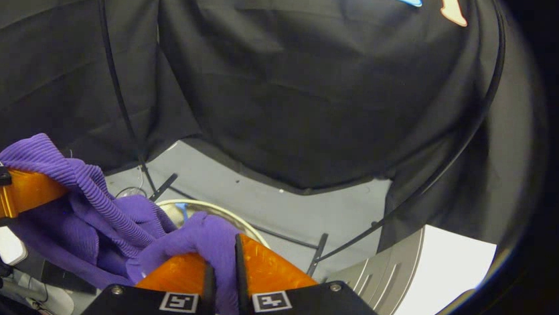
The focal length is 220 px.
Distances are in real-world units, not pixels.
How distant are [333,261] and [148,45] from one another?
5.206 feet

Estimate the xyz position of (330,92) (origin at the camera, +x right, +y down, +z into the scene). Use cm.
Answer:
(22.3, -29.5, 83.6)

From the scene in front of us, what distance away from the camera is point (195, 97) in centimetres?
98.4

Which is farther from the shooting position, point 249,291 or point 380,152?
point 380,152

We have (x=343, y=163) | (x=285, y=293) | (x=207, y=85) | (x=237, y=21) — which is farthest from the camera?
(x=343, y=163)

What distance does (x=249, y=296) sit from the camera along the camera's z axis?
3.02 inches

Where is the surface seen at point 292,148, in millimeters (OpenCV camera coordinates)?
(68, -52, 1111)

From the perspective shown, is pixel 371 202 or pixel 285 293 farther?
pixel 371 202

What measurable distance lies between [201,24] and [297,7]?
0.423m

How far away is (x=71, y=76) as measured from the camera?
49.0 cm

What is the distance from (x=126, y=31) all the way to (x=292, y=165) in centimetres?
115.7

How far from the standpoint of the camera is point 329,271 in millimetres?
996

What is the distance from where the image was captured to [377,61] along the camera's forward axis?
0.705 metres

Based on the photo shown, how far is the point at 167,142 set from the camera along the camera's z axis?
1256 mm

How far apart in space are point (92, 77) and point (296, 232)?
1.357 metres

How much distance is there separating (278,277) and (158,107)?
1.218 m

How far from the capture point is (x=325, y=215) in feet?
4.076

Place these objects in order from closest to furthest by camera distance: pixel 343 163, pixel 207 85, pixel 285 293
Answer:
pixel 285 293 → pixel 207 85 → pixel 343 163

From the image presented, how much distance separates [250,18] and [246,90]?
1.205 feet

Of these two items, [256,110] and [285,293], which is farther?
[256,110]

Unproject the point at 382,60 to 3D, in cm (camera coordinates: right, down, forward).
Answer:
(43.6, -40.3, 69.7)

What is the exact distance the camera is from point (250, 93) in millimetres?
911

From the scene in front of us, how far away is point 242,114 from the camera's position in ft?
3.297
